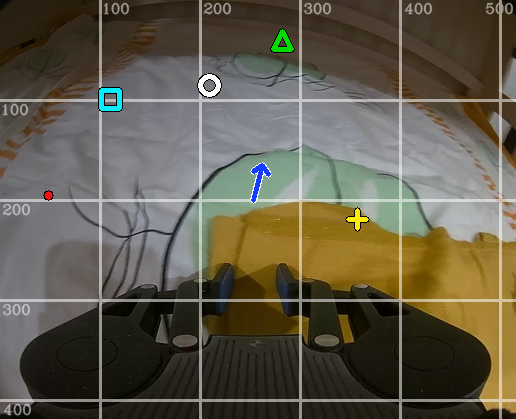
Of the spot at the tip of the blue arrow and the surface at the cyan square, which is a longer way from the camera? surface at the cyan square
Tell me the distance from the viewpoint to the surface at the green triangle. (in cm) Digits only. 60.4
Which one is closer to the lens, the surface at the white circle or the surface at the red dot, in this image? surface at the red dot
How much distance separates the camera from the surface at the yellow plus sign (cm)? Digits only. 18.6
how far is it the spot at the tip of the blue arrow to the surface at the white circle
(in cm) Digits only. 23.4
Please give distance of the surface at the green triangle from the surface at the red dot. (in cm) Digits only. 74.7
